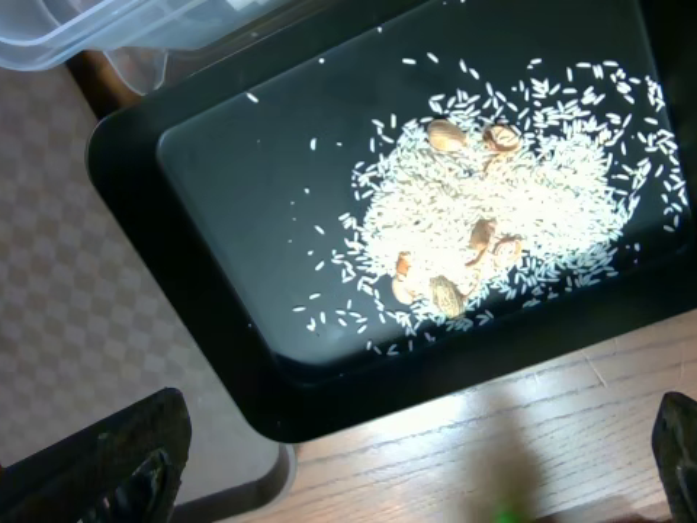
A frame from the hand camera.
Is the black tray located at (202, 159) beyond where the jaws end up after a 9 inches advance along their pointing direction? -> No
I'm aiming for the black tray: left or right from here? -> Left
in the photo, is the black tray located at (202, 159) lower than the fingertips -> No
